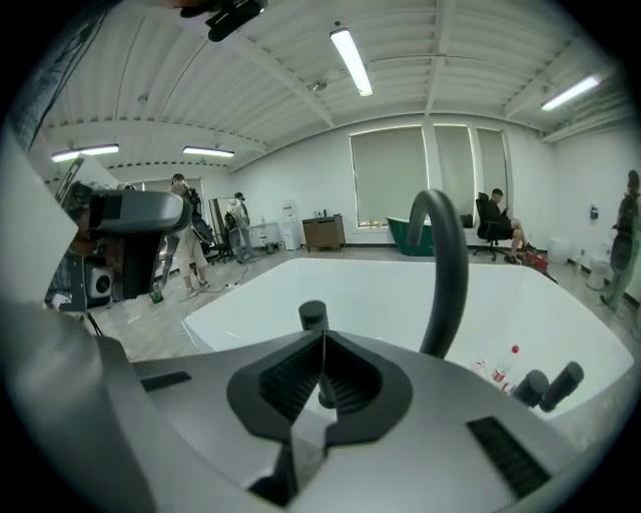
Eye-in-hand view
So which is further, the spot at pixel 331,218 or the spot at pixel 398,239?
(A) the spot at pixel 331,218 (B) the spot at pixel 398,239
A
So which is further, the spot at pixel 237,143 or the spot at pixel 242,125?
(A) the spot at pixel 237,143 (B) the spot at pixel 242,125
A
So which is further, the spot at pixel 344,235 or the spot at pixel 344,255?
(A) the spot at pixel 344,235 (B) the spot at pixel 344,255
A
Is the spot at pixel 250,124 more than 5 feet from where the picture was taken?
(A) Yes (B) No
A
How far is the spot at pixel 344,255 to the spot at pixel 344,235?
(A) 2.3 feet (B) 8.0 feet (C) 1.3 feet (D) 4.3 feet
A
